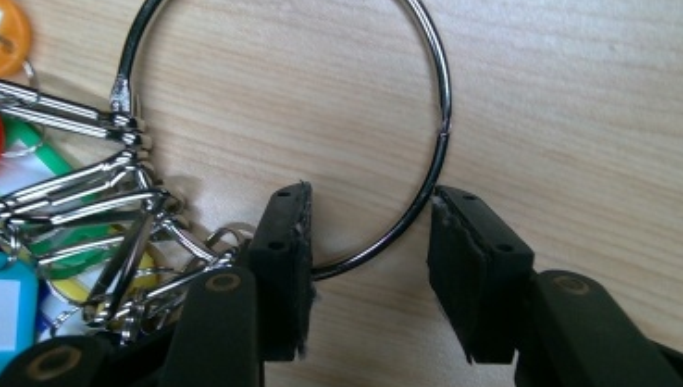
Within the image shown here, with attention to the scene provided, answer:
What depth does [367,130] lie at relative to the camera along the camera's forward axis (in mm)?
107

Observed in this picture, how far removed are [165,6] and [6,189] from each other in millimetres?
66

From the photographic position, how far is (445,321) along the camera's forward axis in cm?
11.3

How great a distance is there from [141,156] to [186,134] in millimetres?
13

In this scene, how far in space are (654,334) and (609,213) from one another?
3.8 centimetres

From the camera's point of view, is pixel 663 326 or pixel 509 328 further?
pixel 663 326

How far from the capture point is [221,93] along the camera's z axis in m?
0.106

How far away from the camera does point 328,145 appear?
0.108m

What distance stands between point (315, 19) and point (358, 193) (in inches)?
1.82

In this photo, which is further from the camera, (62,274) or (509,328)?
(62,274)

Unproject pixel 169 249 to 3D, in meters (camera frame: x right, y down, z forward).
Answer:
(-0.048, 0.016, 0.112)

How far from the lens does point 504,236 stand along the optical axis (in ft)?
0.240

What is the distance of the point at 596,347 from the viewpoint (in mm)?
55

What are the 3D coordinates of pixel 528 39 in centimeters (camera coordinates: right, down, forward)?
(4.8, -3.9, 10.3)

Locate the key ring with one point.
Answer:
[428,93]

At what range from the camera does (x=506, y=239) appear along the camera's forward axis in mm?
72

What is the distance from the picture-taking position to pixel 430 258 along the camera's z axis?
4.27 inches
